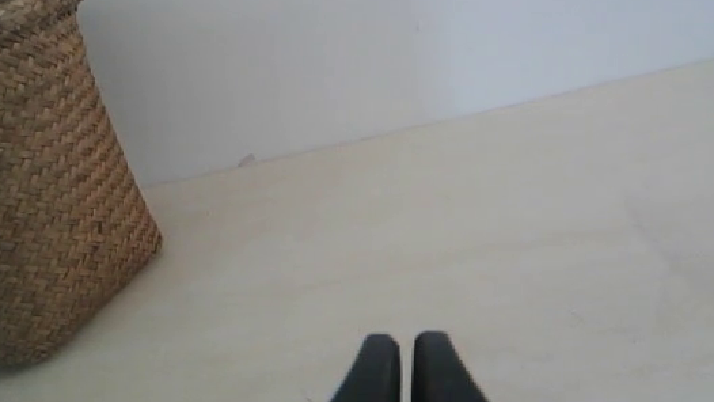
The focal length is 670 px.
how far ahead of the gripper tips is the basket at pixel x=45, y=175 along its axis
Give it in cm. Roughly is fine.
35cm.

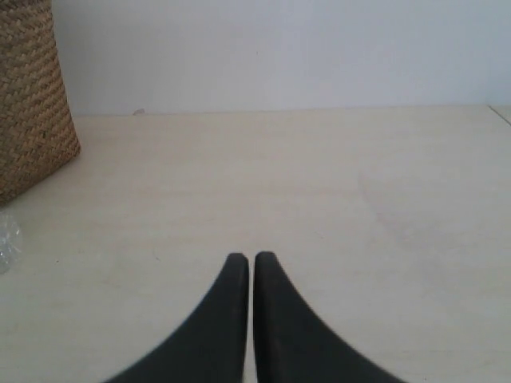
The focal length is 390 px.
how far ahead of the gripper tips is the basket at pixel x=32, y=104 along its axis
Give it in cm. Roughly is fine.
37cm.

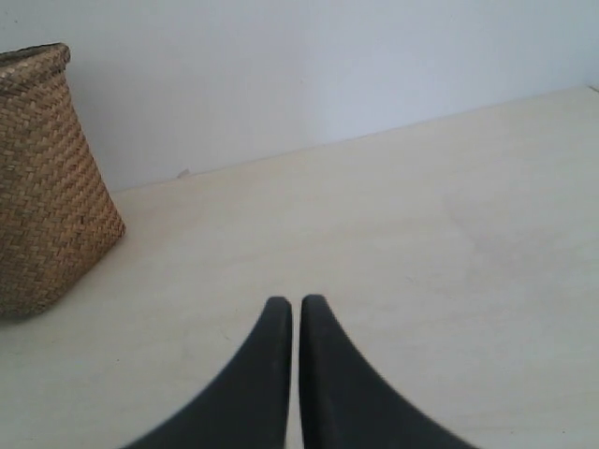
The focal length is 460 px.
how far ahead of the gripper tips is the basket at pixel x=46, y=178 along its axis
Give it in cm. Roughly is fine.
35cm.

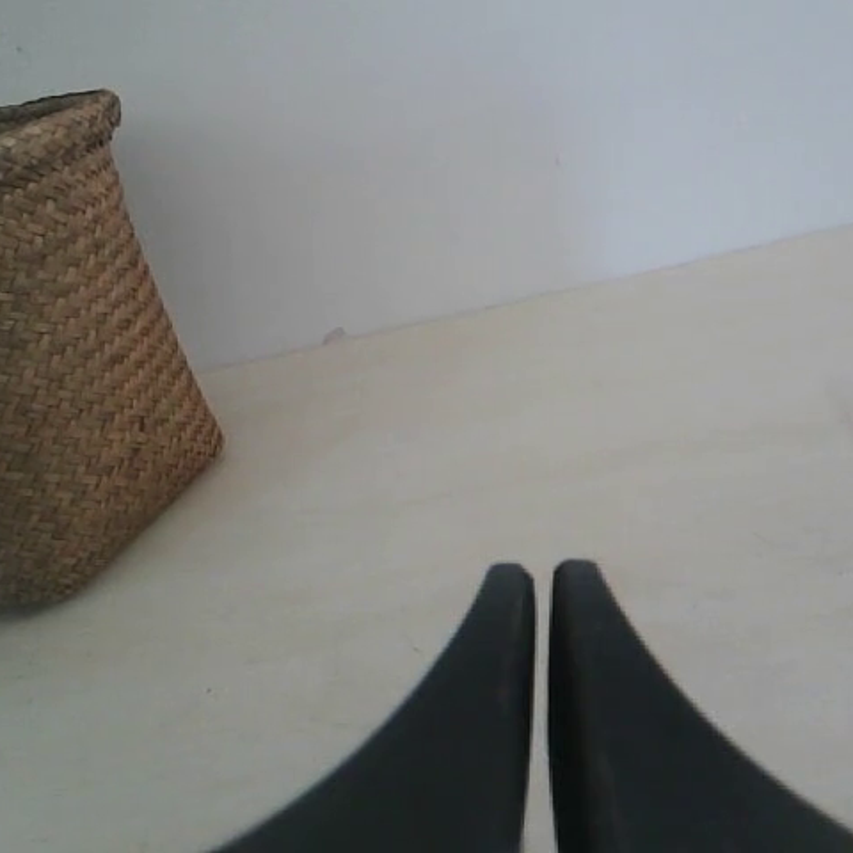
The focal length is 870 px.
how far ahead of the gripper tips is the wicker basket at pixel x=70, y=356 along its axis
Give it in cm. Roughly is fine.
35cm.

